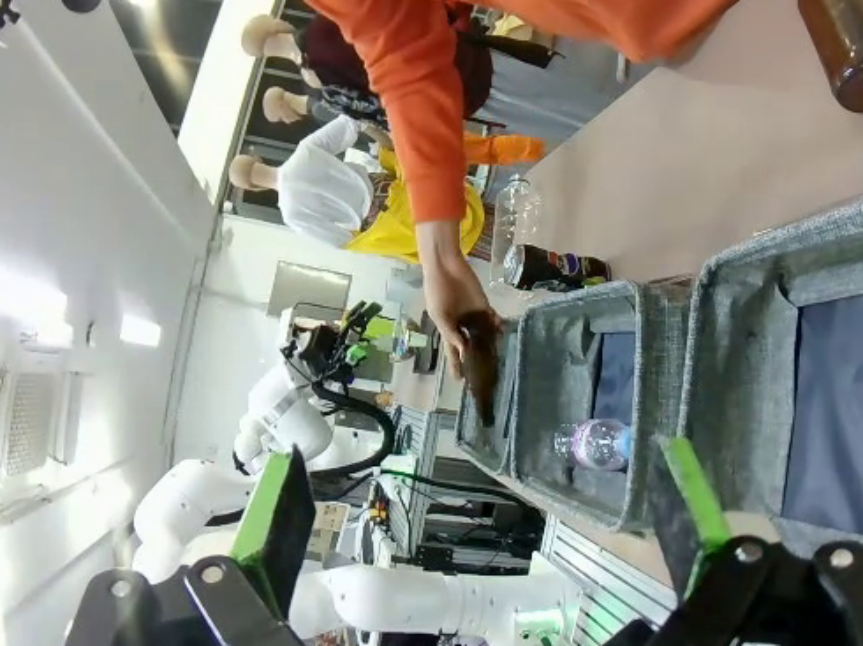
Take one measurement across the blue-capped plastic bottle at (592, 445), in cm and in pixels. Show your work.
True size: about 5.3 cm
Endpoints: (592, 419), (592, 469)
Apparent size = 469 - 419 = 50 px
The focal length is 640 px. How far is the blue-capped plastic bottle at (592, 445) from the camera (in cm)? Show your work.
Depth = focal length * true size / apparent size = 640 * 5.3 / 50 = 67.8 cm
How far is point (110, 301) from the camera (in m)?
3.51
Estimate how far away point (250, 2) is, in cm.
516.3
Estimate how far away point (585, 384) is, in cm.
77.6
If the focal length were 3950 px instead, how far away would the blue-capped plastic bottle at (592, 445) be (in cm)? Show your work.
Depth = focal length * true size / apparent size = 3950 * 5.3 / 50 = 418.7 cm
